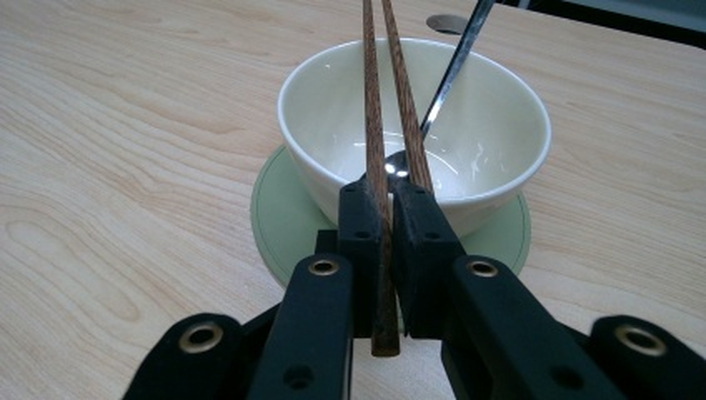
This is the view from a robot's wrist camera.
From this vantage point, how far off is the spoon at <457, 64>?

7.6 inches

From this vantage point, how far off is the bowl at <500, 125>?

7.5 inches

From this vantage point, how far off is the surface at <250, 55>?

12.8 inches

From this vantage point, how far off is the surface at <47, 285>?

6.9 inches

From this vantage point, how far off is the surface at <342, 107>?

8.1 inches

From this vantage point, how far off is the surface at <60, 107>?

10.5 inches

